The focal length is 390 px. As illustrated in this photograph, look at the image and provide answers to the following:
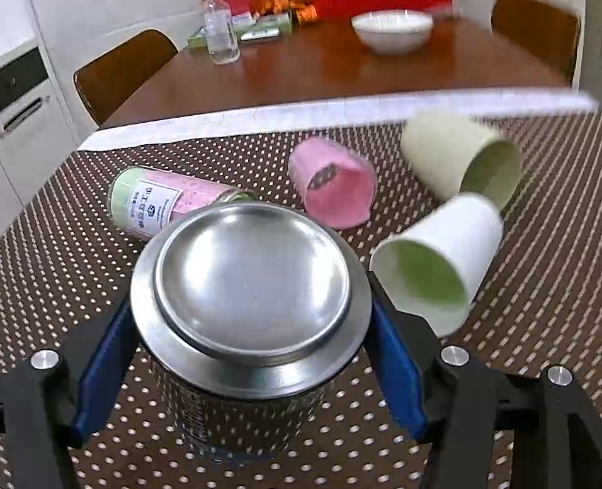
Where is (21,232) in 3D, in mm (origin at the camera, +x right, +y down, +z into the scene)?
(-333, -2, 380)

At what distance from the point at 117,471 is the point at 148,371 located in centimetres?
7.9

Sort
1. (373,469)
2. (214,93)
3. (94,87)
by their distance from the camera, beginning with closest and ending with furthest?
(373,469), (214,93), (94,87)

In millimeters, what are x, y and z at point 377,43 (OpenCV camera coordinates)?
(156, -373, 657)

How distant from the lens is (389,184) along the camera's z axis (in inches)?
14.70

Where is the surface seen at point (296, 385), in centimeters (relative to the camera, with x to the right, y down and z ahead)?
(0.0, 3.2, 8.4)

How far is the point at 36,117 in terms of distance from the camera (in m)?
1.159

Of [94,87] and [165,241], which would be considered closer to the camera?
[165,241]

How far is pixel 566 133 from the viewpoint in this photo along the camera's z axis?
1.296ft

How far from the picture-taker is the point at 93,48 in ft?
3.865

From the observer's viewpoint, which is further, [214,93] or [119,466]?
[214,93]

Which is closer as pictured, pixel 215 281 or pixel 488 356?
pixel 215 281

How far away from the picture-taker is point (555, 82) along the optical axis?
0.508 metres

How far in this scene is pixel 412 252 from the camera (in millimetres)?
260

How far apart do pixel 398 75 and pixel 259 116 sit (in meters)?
0.250

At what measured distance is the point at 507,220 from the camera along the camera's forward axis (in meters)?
0.312

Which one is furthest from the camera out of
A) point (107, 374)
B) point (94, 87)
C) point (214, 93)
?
point (94, 87)

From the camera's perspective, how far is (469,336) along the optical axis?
0.800 ft

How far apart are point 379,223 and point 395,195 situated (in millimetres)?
43

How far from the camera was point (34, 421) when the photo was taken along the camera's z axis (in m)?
0.052

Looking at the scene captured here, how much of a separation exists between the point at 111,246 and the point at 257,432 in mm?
306

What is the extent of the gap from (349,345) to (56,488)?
7.1 cm

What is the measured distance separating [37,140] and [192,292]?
1500 mm
